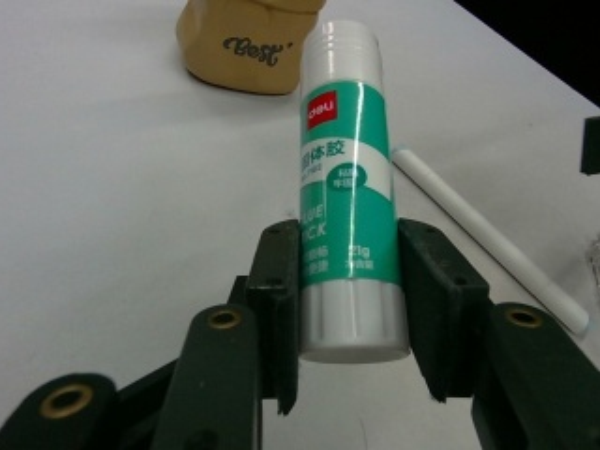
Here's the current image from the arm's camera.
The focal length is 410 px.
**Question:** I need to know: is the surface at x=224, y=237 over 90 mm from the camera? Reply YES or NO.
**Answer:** YES

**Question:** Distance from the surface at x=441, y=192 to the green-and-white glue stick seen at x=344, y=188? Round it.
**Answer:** 18 cm

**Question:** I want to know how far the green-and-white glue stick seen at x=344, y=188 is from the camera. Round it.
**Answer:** 8 cm

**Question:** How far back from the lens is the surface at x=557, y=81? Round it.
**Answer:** 46 cm

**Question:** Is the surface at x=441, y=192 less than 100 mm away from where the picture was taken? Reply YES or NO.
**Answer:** NO

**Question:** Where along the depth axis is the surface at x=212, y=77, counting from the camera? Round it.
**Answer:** 25 cm

